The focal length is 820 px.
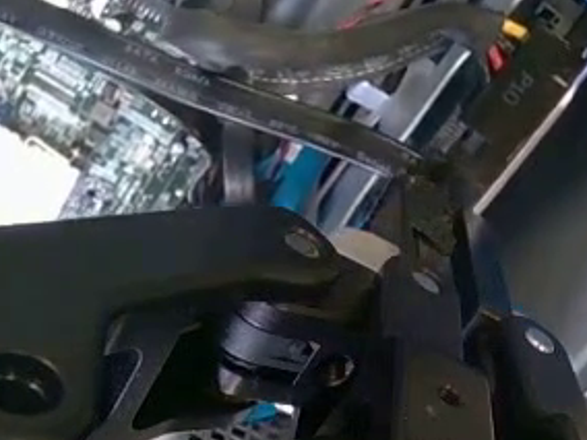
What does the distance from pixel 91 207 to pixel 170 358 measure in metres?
0.227

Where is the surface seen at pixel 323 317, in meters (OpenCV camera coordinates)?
(0.004, 0.013, 0.105)

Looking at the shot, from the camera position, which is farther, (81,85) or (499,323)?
(81,85)

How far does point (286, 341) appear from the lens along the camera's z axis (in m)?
0.106

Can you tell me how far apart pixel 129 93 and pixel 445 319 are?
0.217 m

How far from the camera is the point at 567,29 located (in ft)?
0.507

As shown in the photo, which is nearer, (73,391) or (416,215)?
(73,391)

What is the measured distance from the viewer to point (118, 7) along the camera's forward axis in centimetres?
29.2

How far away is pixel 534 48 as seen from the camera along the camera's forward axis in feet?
0.490

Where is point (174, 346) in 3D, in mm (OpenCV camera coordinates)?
(-15, 16, 105)

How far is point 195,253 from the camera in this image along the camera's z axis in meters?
0.099

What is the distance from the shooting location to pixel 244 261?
101 mm

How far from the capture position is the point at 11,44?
0.984 ft

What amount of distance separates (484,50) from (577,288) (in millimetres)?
87

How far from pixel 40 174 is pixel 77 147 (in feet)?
0.055

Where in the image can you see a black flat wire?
[304,42]

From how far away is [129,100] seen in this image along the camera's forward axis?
1.002ft

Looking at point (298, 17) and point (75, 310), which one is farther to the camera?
point (298, 17)
